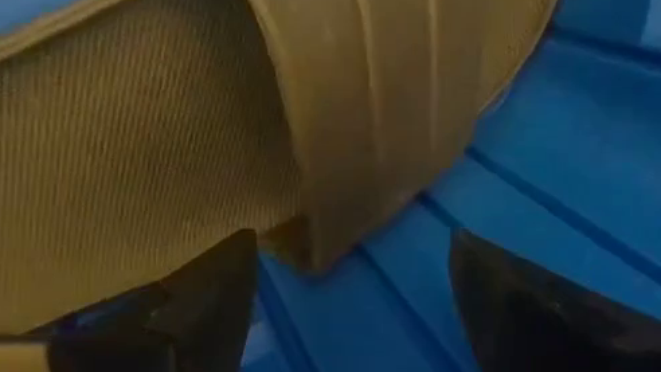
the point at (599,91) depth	14.6 cm
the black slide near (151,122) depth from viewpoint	11.6 cm
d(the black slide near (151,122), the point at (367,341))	8.7 cm
